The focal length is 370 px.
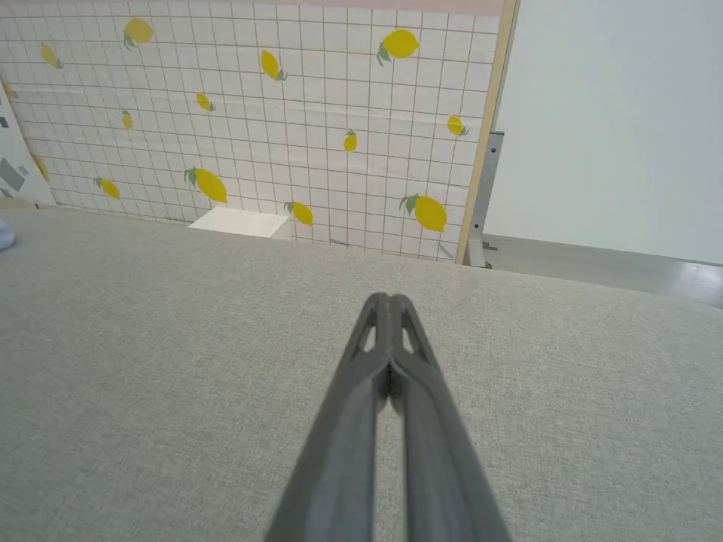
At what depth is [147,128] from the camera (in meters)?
0.962

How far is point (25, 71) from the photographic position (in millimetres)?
943

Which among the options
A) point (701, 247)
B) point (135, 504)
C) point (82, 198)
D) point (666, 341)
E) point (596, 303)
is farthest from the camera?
point (82, 198)

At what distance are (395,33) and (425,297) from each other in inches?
24.25

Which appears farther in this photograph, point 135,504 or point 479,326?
point 479,326

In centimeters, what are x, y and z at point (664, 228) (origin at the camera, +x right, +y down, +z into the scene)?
(84.9, -11.9, 98.8)

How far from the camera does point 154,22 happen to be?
81.4 cm

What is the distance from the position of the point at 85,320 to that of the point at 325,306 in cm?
20.5

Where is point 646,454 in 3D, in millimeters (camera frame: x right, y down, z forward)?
(189, 122, 233)

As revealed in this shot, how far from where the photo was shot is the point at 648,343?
329mm

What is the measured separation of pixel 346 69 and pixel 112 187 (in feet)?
2.564

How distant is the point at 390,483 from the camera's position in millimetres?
209

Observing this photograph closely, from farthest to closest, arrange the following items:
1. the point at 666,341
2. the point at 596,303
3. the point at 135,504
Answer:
1. the point at 596,303
2. the point at 666,341
3. the point at 135,504

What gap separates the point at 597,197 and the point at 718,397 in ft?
2.799

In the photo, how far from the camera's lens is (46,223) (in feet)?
1.612

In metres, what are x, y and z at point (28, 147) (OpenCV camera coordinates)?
(-0.969, -0.361, 1.075)

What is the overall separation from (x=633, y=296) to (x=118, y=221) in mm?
649

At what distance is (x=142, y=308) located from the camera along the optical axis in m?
0.336

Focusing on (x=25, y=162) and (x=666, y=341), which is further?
(x=25, y=162)

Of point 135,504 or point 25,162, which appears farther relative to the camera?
point 25,162

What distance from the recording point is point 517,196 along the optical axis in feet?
3.395

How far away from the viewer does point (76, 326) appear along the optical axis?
313 millimetres

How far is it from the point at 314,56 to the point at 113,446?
2.602ft
